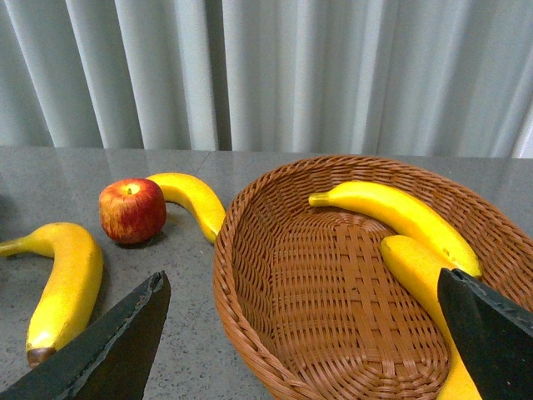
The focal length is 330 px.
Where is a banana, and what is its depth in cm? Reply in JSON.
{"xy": [62, 314], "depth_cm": 24.5}
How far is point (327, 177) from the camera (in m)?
0.42
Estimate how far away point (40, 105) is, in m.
0.64
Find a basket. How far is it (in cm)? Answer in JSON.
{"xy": [317, 317], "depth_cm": 27.5}
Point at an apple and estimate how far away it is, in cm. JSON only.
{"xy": [132, 204], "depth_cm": 35.1}
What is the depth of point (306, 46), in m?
0.55
